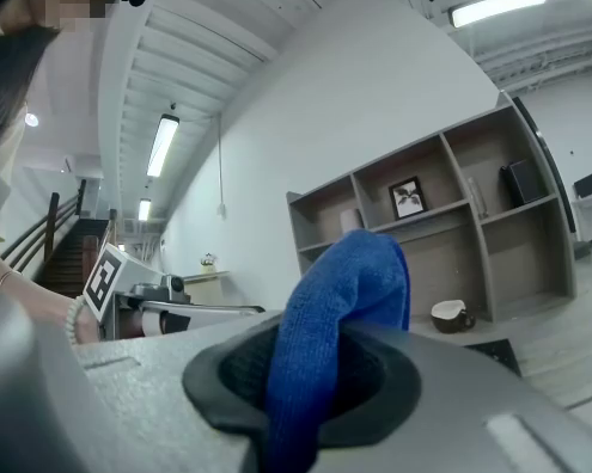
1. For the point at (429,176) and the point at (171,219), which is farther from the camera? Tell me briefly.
The point at (171,219), it's more distant.
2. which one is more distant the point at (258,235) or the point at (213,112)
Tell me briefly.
I think the point at (213,112).
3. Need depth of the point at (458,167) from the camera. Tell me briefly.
Around 356 mm.
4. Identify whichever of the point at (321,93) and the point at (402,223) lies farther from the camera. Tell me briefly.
It's the point at (321,93).
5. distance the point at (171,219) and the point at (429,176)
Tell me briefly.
That's roughly 4102 mm.
